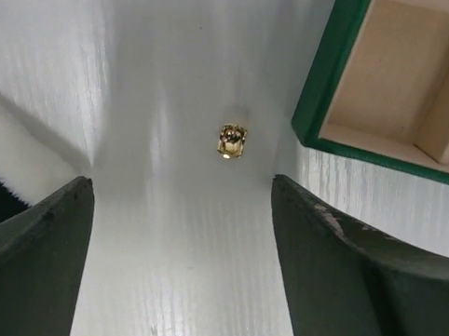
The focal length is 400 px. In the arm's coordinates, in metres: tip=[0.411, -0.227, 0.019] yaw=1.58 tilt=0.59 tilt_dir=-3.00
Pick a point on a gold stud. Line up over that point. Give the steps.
Gold stud: at (233, 134)
Where the gripper would land: (182, 180)
Offset right in the image ≈ 0.018 m
Offset up in the image ≈ 0.020 m
Image right, in the arm's axes = (cos(yaw), sin(yaw)) = (cos(1.58), sin(1.58)) = (-0.009, 1.000)
Image up, in the arm's axes = (-sin(yaw), cos(yaw)) = (-1.000, -0.009)
Move = offset right × image right + offset up × image up = 0.018 × (-0.009, 1.000) + 0.020 × (-1.000, -0.009) = (-0.020, 0.018) m
Goal = tip + move = (0.411, -0.227) + (-0.020, 0.018) = (0.391, -0.209) m
Distance to move = √((-0.020)² + 0.018²) = 0.027 m
Already lined up (within 0.02 m)? 0.027 ≥ 0.02, so no
